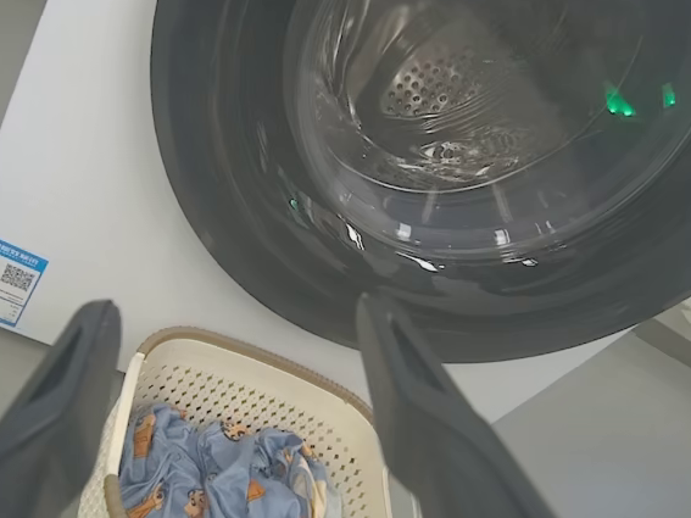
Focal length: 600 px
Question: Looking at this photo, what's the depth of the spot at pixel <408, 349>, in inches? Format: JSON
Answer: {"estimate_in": 4.0}

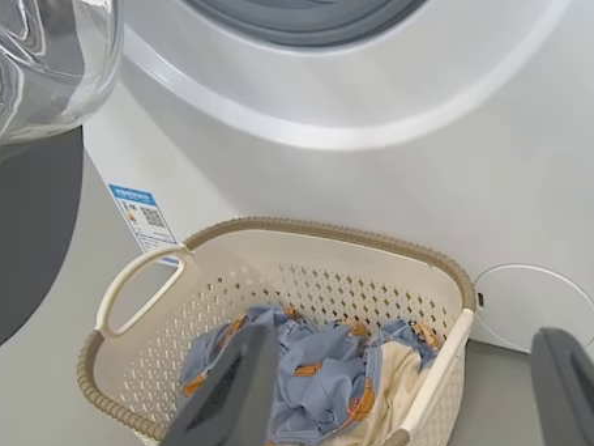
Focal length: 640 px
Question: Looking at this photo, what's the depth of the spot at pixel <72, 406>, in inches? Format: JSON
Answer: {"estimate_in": 25.6}

